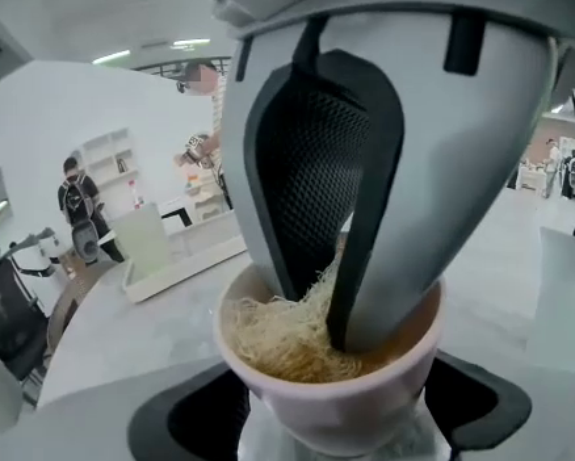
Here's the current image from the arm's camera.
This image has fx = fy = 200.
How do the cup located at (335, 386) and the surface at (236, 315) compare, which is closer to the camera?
cup located at (335, 386)
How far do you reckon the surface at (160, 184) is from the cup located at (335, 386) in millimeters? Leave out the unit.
3444
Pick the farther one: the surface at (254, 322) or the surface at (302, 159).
surface at (302, 159)
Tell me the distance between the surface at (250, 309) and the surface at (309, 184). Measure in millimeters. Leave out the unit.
62
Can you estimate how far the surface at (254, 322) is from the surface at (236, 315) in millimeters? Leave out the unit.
7
